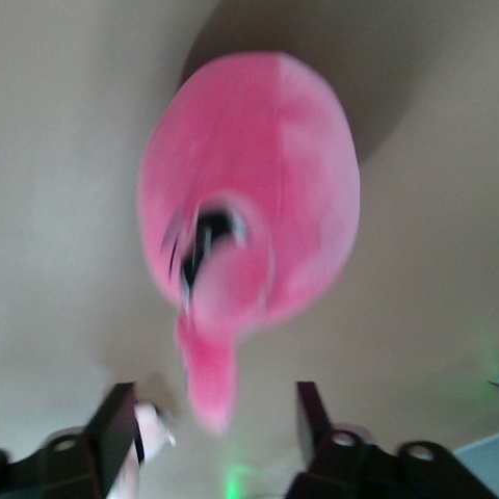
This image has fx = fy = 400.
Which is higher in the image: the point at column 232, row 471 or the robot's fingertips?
the robot's fingertips
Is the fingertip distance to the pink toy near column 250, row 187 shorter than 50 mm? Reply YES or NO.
NO
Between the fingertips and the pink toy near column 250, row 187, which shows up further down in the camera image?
the fingertips
